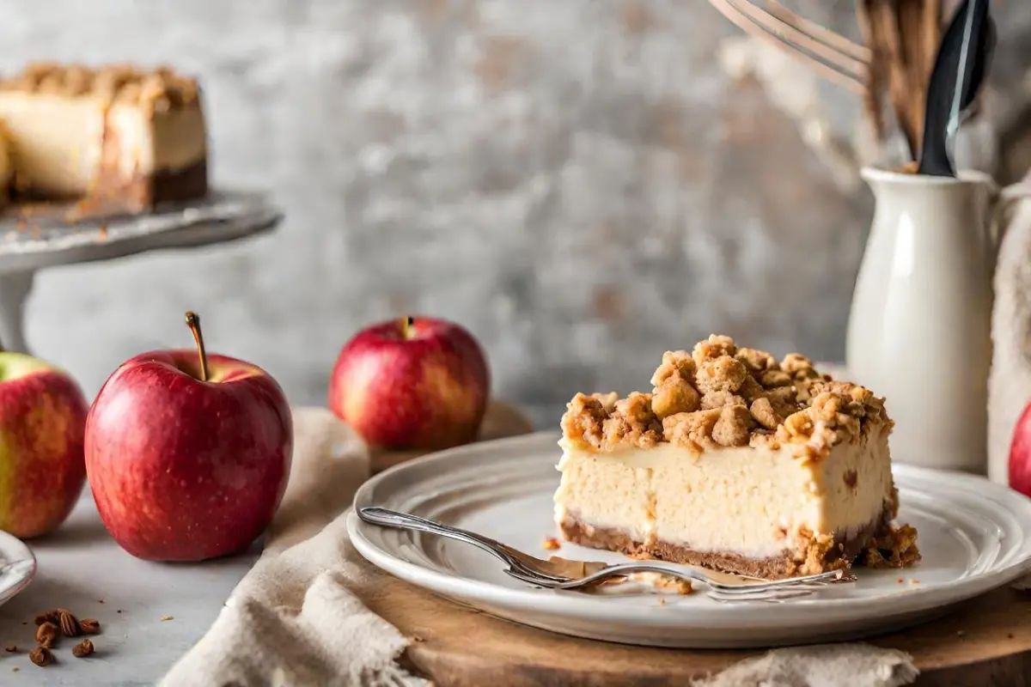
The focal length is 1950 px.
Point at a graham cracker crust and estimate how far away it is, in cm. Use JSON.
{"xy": [732, 562], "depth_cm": 71.9}
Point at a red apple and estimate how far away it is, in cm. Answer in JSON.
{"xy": [186, 452], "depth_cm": 74.4}
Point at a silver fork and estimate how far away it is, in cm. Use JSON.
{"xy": [608, 572], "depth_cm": 68.0}
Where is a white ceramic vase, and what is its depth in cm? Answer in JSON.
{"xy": [928, 315], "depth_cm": 83.4}
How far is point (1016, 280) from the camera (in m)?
0.821
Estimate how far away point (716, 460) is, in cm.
71.3
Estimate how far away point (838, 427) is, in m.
0.702
